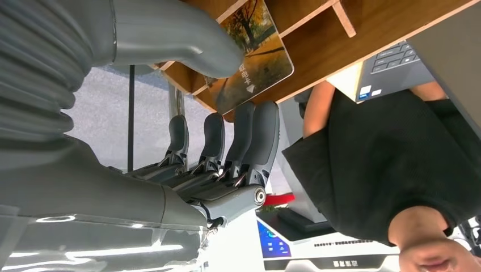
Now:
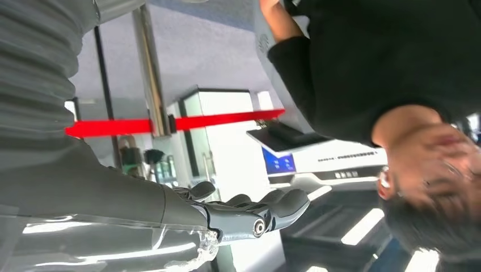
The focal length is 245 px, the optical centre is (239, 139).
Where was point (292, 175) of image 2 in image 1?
[288, 261]
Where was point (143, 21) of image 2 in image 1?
[179, 113]
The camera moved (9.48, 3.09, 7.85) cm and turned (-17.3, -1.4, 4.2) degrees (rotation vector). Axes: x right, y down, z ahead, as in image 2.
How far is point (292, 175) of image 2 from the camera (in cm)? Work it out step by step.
In image 1: (288, 261)
Lens distortion: small
Without the rotation = (288, 261) rotated by (17.3, 1.4, -4.2) degrees = (295, 175)
Shift in x = 295 − 292 = 3 px, too small to triangulate
Estimated depth ≈ 837.6 cm
